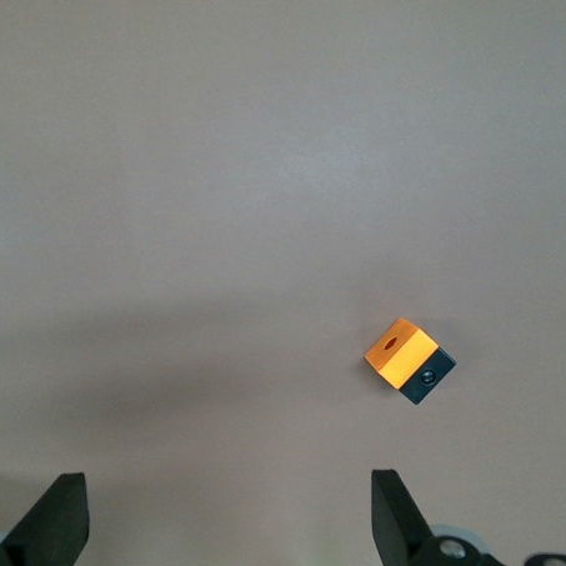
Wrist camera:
1. For a 17 cm opening, is the block at (404, 356) narrow enough?
yes
